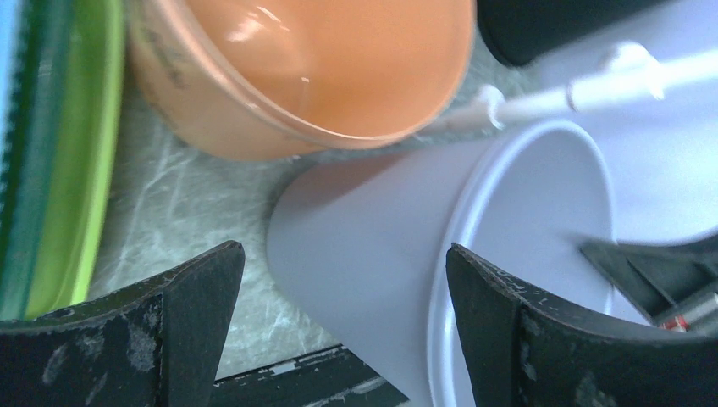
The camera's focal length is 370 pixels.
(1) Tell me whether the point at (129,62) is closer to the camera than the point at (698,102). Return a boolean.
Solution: true
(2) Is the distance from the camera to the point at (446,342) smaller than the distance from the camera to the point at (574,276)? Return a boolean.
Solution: true
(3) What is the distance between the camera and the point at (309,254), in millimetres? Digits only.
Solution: 324
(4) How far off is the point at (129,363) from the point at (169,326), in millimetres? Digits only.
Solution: 16
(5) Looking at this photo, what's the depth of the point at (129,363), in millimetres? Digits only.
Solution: 76
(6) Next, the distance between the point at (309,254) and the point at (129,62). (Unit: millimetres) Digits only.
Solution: 263
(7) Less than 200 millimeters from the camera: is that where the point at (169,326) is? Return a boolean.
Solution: true
